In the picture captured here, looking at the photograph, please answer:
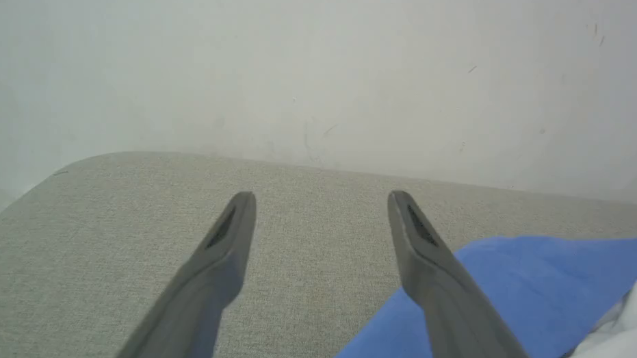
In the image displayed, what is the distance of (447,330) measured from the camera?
0.07 meters

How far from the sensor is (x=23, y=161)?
0.61 metres

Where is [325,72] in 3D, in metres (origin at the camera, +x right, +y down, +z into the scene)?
(0.009, -0.160, 0.498)

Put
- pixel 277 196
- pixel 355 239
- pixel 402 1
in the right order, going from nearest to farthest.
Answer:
pixel 355 239 → pixel 277 196 → pixel 402 1

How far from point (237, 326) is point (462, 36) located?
0.46 m

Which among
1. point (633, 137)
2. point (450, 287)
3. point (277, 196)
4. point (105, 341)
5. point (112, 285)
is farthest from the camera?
point (633, 137)

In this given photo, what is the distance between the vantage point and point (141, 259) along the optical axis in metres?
0.27

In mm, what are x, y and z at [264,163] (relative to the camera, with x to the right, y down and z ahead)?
(-67, -18, 422)

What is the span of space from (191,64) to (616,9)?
2.024 feet

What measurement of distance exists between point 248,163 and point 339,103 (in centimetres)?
18.8

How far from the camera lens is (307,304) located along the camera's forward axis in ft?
0.79

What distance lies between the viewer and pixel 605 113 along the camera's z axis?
0.52 metres

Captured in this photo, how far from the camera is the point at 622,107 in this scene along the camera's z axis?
1.670ft

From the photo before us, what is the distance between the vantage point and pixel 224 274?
0.08m

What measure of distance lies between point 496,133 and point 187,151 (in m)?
0.52

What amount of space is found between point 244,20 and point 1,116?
1.474 ft

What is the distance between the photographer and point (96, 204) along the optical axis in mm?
330

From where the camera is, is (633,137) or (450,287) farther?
(633,137)

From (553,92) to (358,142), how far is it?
1.040 ft

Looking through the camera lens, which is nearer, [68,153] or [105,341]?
[105,341]

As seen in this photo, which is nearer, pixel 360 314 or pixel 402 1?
pixel 360 314

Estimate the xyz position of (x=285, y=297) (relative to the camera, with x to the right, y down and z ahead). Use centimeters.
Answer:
(-2.3, 8.3, 24.5)

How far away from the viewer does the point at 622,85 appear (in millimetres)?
489
